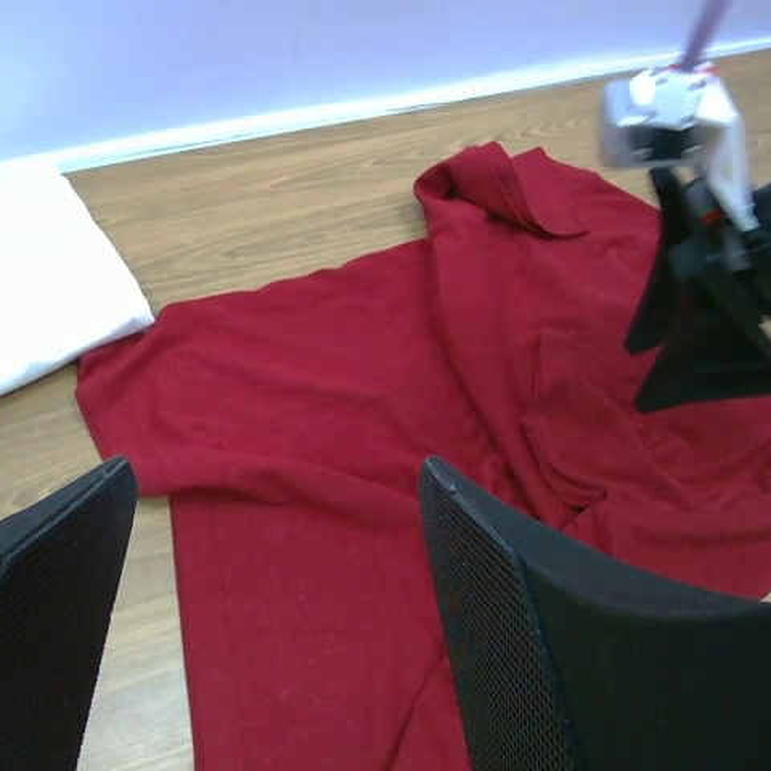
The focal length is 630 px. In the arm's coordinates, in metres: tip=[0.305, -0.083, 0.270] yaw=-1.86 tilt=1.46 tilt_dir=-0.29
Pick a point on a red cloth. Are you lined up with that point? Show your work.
Red cloth: pixel (286, 405)
Going straight down, the gripper lands at: (283, 668)
Offset right in the picture: about 0.001 m
Offset up in the picture: about 0.172 m
Picture right, in the arm's axes = (cos(yaw), sin(yaw)) = (cos(-1.86), sin(-1.86)) = (-0.285, -0.958)
Picture up, in the arm's axes = (-sin(yaw), cos(yaw)) = (0.958, -0.285)
Move = offset right * picture right + offset up * picture up = 0.001 * (-0.285, -0.958) + 0.172 * (0.958, -0.285) = (0.164, -0.050) m
Goal = tip + move = (0.305, -0.083) + (0.164, -0.050) = (0.469, -0.133) m
Distance to move = sqrt(0.164^2 + (-0.050)^2) = 0.171 m
Lined up (within 0.02 m)? 0.171 >= 0.02, so no
